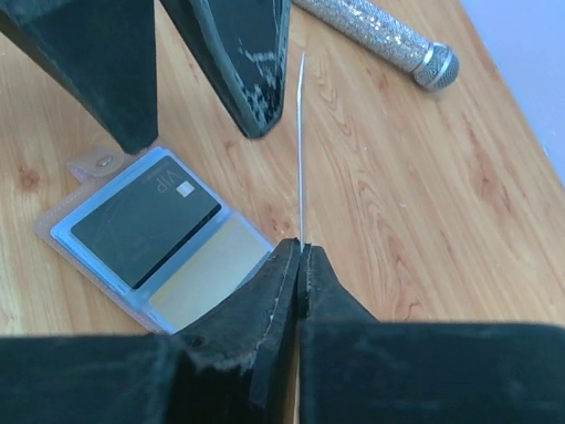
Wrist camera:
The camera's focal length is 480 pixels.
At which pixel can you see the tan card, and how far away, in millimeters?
column 203, row 278, 315 millimetres
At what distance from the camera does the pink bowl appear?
This photo doesn't show any pink bowl.
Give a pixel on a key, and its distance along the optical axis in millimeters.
I can't tell, because I don't see any key.
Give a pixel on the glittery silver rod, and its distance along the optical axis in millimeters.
column 370, row 17, 478 millimetres
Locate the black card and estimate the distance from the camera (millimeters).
column 146, row 224, 315 millimetres
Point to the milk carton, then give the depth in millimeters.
I can't spot any milk carton.
